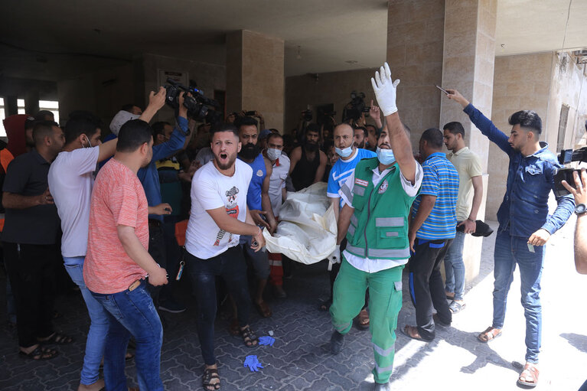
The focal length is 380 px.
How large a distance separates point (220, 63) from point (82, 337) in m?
8.76

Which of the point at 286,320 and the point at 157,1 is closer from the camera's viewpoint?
the point at 286,320

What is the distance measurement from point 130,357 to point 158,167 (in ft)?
6.70

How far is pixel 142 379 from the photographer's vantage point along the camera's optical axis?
7.89 ft

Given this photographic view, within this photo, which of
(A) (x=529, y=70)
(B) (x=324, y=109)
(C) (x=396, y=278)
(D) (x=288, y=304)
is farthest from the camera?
(B) (x=324, y=109)

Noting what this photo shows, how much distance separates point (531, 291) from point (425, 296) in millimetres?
861

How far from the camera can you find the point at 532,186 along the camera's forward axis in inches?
123

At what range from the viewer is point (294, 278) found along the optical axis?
5.15 metres

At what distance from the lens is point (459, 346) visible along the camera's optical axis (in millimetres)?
3533

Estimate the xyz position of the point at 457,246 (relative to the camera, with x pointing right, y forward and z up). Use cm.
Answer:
(186, 430, -57)

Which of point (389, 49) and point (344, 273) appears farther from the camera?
point (389, 49)

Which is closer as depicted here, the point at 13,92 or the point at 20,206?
the point at 20,206

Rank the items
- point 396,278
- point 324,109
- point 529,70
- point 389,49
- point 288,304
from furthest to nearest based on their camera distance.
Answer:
1. point 324,109
2. point 529,70
3. point 389,49
4. point 288,304
5. point 396,278

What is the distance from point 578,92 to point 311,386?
12.8m

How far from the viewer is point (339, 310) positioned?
9.73 ft

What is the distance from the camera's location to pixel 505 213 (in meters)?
3.37

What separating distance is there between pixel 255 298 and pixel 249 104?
466cm

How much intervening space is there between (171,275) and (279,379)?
5.99 feet

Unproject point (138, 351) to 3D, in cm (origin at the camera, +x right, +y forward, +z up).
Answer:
(-97, 236, -97)

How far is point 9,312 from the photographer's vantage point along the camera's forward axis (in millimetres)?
3701

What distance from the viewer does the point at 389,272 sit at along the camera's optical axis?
107 inches

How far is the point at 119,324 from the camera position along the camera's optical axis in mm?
2473

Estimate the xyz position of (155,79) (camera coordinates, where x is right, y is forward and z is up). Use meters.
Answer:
(-3.54, 9.76, 2.99)
